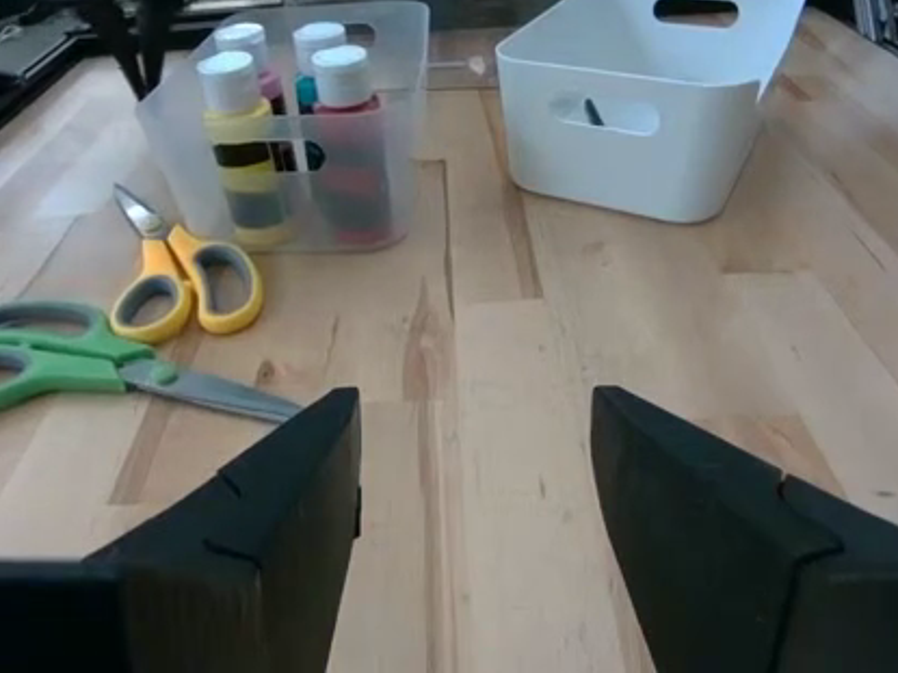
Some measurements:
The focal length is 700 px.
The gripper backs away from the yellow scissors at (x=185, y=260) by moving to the right.
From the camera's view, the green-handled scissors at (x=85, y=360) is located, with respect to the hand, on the left.
